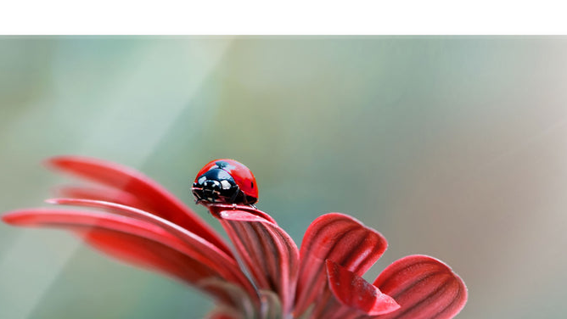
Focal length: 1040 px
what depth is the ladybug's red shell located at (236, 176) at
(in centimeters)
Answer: 9.4
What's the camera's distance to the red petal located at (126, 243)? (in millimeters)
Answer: 102
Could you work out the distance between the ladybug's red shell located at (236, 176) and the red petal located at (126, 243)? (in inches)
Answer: 0.6
